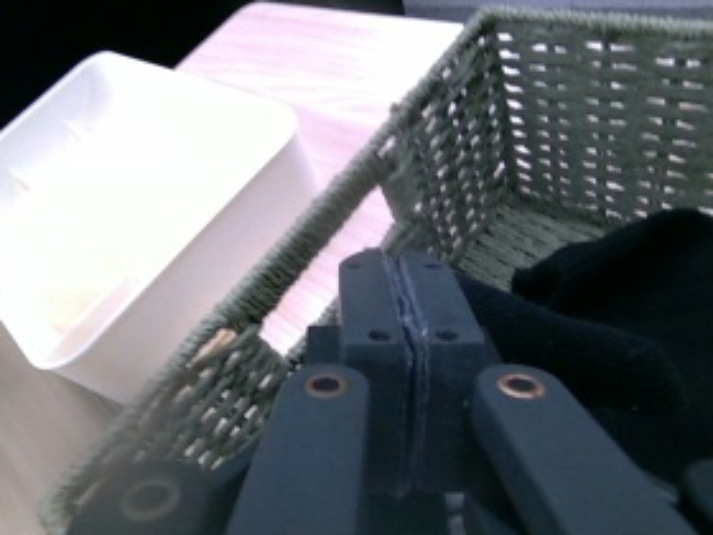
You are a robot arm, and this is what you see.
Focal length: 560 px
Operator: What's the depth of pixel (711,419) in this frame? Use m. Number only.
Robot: 0.175
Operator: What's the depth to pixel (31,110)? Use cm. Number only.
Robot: 46.2
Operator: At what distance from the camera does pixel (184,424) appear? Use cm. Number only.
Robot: 19.6
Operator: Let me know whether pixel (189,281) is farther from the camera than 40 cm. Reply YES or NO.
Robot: NO
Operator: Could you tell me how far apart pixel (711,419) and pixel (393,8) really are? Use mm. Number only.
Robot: 1359
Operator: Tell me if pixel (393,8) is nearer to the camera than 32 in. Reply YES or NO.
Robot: NO
